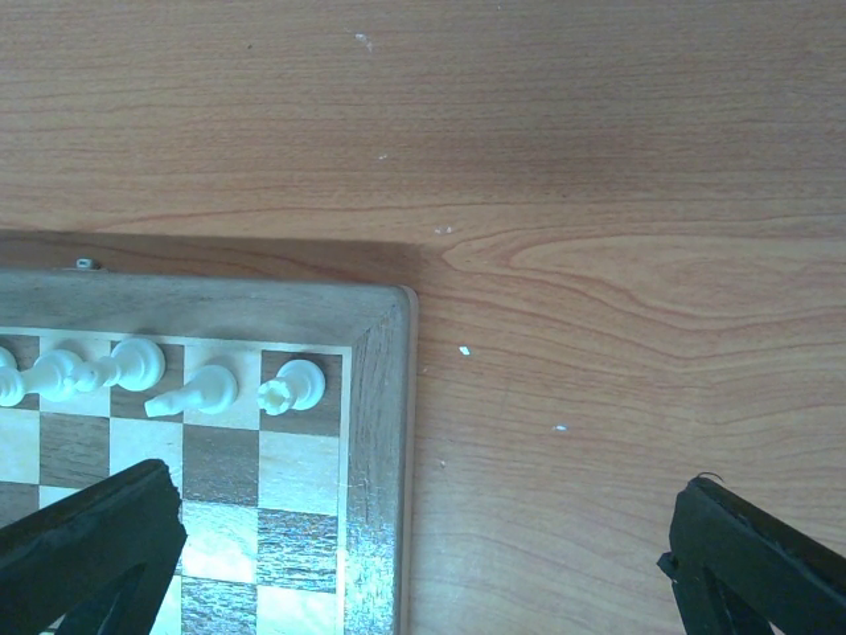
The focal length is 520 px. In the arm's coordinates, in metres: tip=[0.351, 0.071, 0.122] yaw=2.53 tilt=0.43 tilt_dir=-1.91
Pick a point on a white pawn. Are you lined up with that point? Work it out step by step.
White pawn: pixel (298, 389)
Where the gripper would land: (464, 391)
Error right in the image ~ -0.053 m
Error up in the image ~ 0.007 m
Image right, in the arm's axes = (cos(yaw), sin(yaw)) = (cos(2.53), sin(2.53)) = (-0.819, 0.574)
Image up, in the arm's axes = (-sin(yaw), cos(yaw)) = (-0.574, -0.819)
Move = error right * image right + error up * image up = -0.053 * (-0.819, 0.574) + 0.007 * (-0.574, -0.819) = (0.039, -0.036) m
Target = tip + move = (0.351, 0.071) + (0.039, -0.036) = (0.390, 0.035) m
Distance to move = sqrt(0.039**2 + (-0.036)**2) = 0.053 m
Lined up (within 0.02 m)? 0.053 >= 0.02, so no
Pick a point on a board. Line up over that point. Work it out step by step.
Board: pixel (280, 548)
Where the gripper would land: (464, 391)
Error right in the image ~ -0.067 m
Error up in the image ~ -0.057 m
Image right, in the arm's axes = (cos(yaw), sin(yaw)) = (cos(2.53), sin(2.53)) = (-0.819, 0.574)
Image up, in the arm's axes = (-sin(yaw), cos(yaw)) = (-0.574, -0.819)
Move = error right * image right + error up * image up = -0.067 * (-0.819, 0.574) + (-0.057) * (-0.574, -0.819) = (0.088, 0.008) m
Target = tip + move = (0.351, 0.071) + (0.088, 0.008) = (0.439, 0.079) m
Distance to move = sqrt(0.088**2 + 0.008**2) = 0.088 m
Already lined up (within 0.02 m)? 0.088 >= 0.02, so no
